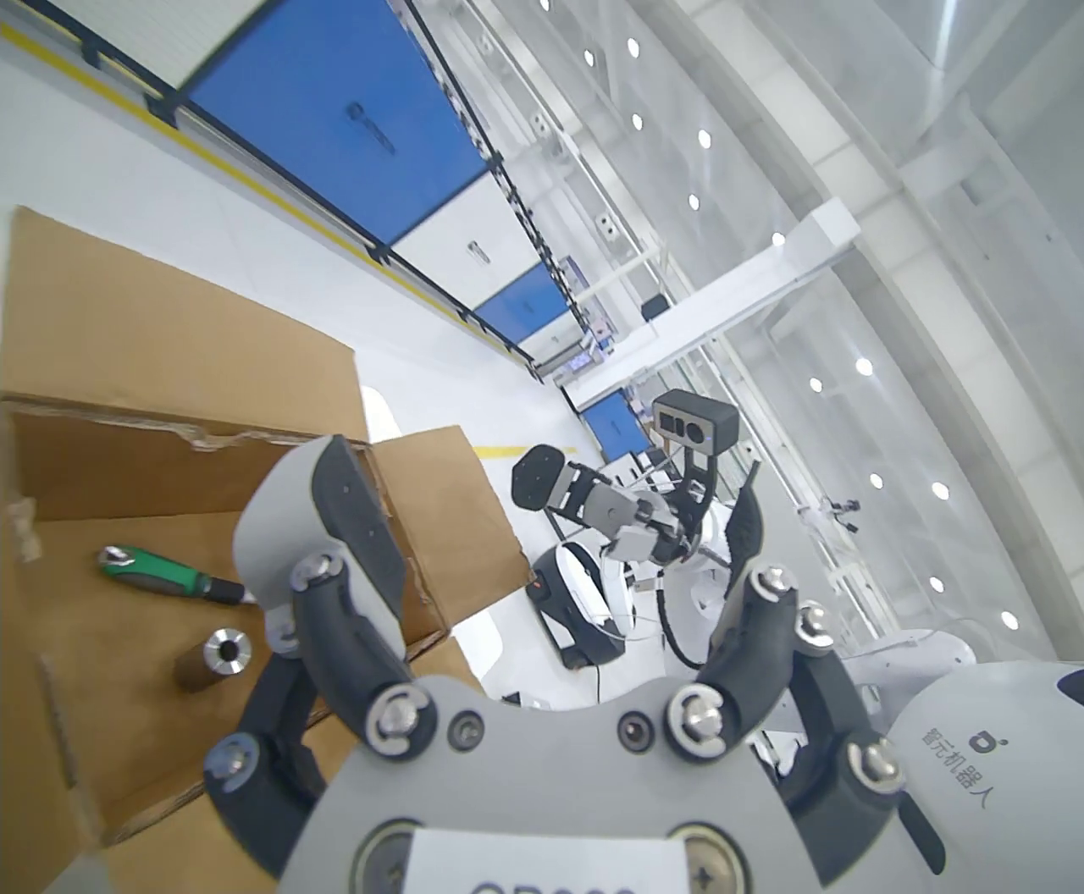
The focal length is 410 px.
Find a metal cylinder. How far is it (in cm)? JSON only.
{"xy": [223, 653], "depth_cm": 32.4}
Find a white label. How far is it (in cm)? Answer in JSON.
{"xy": [445, 861], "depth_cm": 4.6}
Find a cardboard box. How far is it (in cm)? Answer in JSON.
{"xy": [156, 392], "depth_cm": 26.9}
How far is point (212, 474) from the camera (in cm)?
35.4
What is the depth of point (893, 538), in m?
5.675
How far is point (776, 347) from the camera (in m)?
6.134
